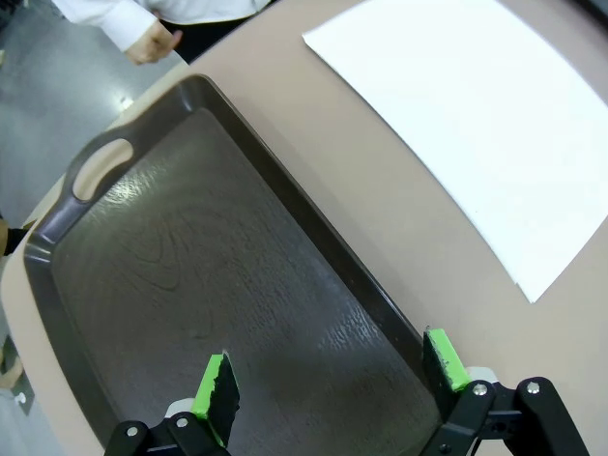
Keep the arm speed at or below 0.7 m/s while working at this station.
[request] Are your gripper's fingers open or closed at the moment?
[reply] Open
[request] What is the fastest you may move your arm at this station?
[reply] I may move my arm at up to 0.7 m/s.
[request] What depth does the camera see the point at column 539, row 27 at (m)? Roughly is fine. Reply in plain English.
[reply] The point at column 539, row 27 sits about 0.27 meters away.
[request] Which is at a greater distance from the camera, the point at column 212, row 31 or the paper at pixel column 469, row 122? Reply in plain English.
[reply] Farther: the point at column 212, row 31
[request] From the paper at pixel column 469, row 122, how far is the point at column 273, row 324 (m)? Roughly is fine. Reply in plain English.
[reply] My estimate is 0.23 meters.
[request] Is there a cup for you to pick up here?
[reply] No, no cup is visible.
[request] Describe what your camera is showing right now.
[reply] A dark brown tray with a cut-out handle sits on a beige table, next to something flat and white that looks like paper. Two black gripper fingers with bright green parts reach in from the bottom edge. Part of a person in a white top is visible beyond the table.
